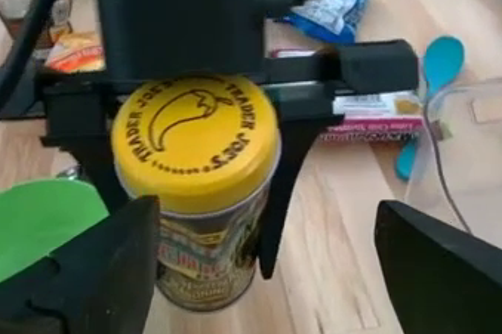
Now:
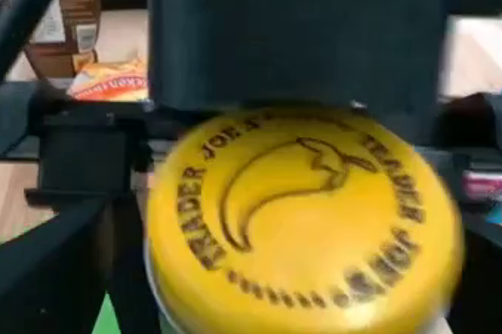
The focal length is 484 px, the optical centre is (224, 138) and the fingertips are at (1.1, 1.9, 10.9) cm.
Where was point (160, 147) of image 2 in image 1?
[123, 99]
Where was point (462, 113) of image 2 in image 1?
[329, 57]
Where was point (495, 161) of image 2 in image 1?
[345, 88]
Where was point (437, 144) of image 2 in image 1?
[319, 78]
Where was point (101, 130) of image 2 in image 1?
[83, 94]
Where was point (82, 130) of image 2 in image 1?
[70, 95]
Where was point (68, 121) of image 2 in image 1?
[60, 90]
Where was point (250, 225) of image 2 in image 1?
[164, 138]
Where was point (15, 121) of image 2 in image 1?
[26, 93]
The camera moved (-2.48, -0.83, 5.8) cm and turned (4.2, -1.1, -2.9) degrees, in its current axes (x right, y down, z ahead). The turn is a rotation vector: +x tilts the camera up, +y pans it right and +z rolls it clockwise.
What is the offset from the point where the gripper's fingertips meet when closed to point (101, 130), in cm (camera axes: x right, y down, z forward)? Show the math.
Same point in image 1: (83, 94)
Lens distortion: small
Corrected for the turn = (83, 94) rotated by (-4.2, 1.1, 2.9) degrees = (95, 123)
Shift in y = 123 - 130 = -7 px, too small to triangulate
Depth ~ 12.7 cm
Right of the camera = (x - centre x) * depth / focal length = (101 - 224) * 12.7 / 484 = -3.2 cm
Down from the camera = (y - centre y) * depth / focal length = (130 - 138) * 12.7 / 484 = -0.2 cm
Offset = (right, down, depth) - fingertips = (-3.2, -0.2, 12.7) - (1.1, 1.9, 10.9) = (-4.3, -2.1, 1.8) cm
Between the fingers? no
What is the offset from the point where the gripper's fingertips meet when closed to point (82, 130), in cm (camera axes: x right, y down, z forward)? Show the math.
Same point in image 1: (70, 95)
Lens distortion: small
Corrected for the turn = (70, 95) rotated by (-4.2, 1.1, 2.9) degrees = (82, 123)
Shift in y = 123 - 130 = -7 px, too small to triangulate
Depth ~ 12.7 cm
Right of the camera = (x - centre x) * depth / focal length = (82 - 224) * 12.7 / 484 = -3.7 cm
Down from the camera = (y - centre y) * depth / focal length = (130 - 138) * 12.7 / 484 = -0.2 cm
Offset = (right, down, depth) - fingertips = (-3.7, -0.2, 12.7) - (1.1, 1.9, 10.9) = (-4.8, -2.1, 1.8) cm
Between the fingers? no
